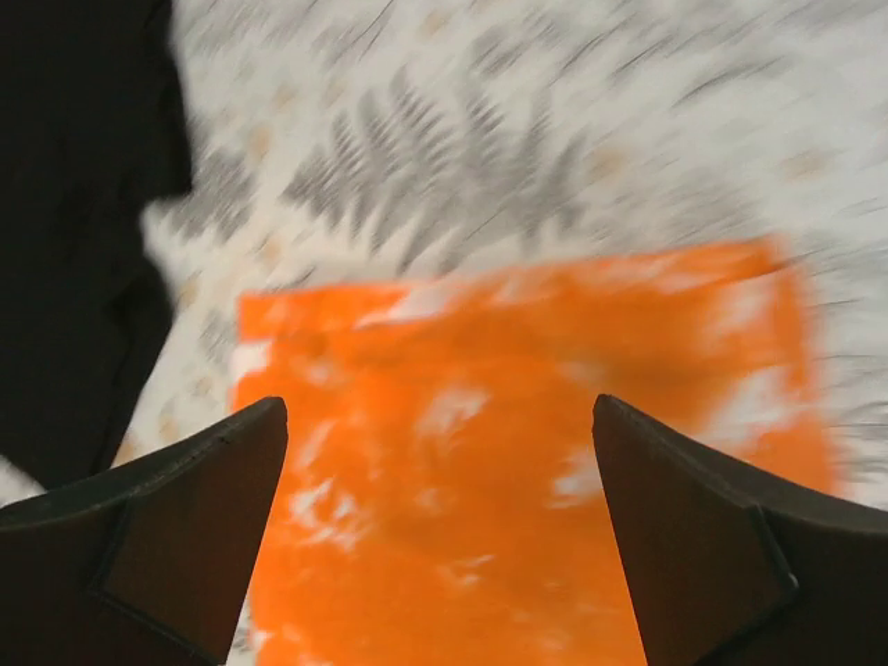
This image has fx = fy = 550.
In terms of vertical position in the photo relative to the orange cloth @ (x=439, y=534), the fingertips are further up.
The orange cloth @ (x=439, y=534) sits 11 cm from the gripper's fingertips.
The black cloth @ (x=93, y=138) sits 29 cm from the gripper's fingertips.
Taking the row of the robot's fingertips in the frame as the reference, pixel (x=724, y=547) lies below it.
